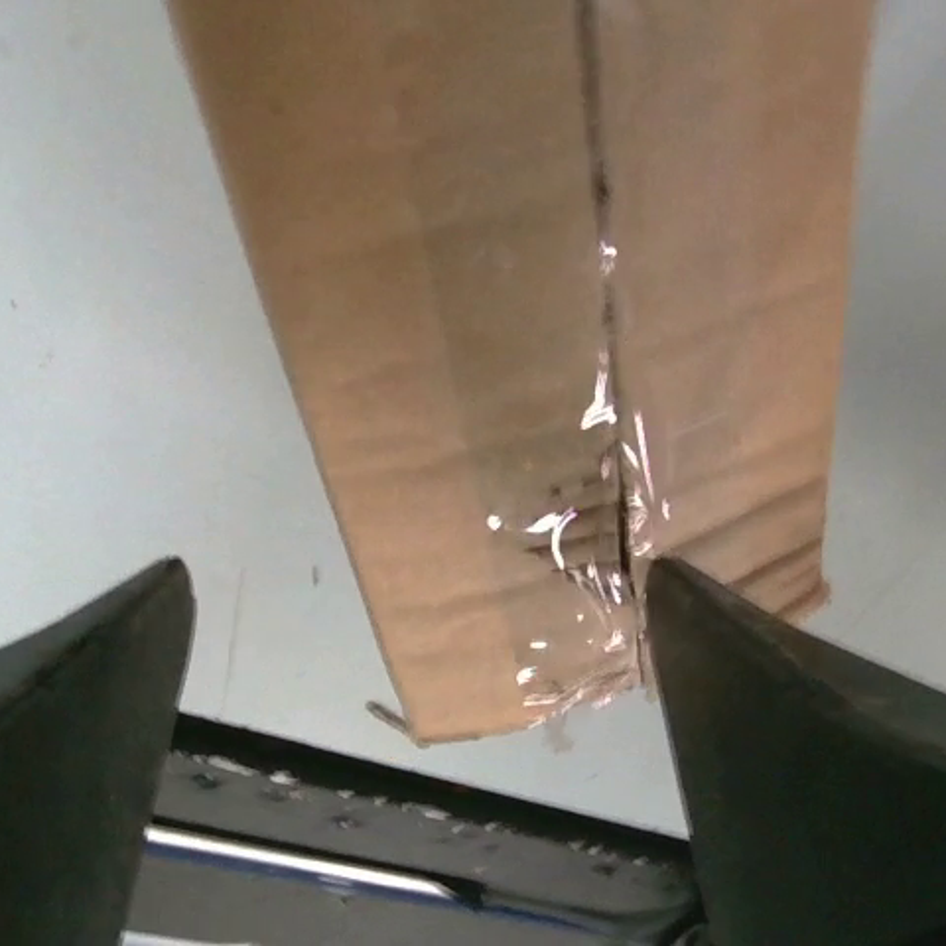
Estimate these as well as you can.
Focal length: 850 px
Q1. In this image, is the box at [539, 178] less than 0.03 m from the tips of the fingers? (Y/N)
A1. N

